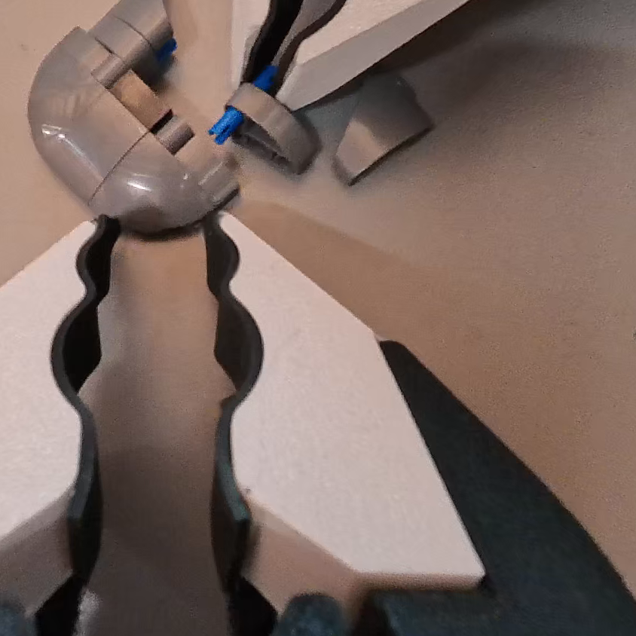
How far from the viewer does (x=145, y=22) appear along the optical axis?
14.8 cm

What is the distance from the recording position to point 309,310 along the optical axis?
103 mm

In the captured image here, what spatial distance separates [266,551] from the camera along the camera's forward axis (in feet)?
0.233

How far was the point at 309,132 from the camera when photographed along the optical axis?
16.3 cm
